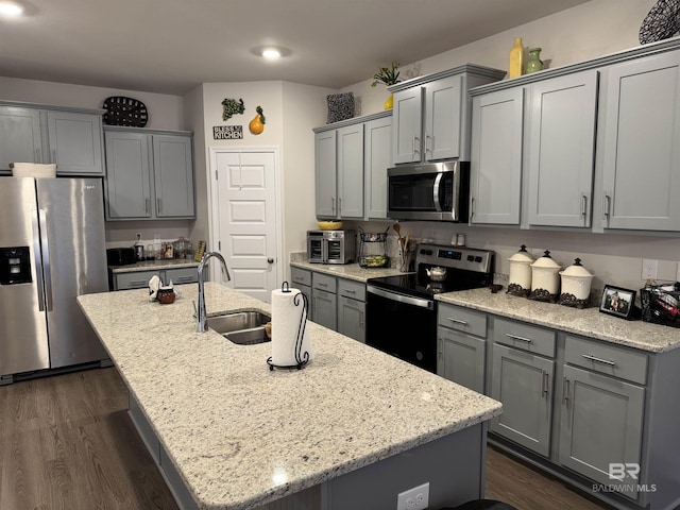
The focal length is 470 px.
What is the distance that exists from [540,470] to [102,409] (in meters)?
3.03

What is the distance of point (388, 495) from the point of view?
132 centimetres

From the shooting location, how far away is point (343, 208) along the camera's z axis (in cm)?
464

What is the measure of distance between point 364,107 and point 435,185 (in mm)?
1723

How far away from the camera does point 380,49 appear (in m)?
3.81

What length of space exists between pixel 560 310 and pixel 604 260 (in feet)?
1.52

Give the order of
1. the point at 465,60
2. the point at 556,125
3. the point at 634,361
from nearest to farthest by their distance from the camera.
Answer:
1. the point at 634,361
2. the point at 556,125
3. the point at 465,60

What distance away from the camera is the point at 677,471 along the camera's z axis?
2336 millimetres

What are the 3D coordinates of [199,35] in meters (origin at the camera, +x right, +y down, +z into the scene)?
(-1.03, -1.61, 3.47)

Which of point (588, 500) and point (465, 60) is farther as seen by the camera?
point (465, 60)

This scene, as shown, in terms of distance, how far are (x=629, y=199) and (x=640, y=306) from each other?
62cm

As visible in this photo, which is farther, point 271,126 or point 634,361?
point 271,126

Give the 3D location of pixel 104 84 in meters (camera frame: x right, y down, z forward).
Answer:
(-2.41, -1.75, 4.87)

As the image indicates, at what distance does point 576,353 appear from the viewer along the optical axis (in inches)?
93.9

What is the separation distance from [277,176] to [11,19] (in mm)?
2431

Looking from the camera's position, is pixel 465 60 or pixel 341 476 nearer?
pixel 341 476

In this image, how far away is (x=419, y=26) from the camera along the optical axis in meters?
3.30

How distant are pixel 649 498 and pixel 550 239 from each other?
155 centimetres

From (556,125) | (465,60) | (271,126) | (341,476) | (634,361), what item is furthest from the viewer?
(271,126)

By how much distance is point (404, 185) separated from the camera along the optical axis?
3732 millimetres

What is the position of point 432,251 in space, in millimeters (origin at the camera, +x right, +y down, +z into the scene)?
(766, -31, 3908)

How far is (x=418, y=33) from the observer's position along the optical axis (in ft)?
11.3

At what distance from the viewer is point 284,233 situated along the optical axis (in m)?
4.90
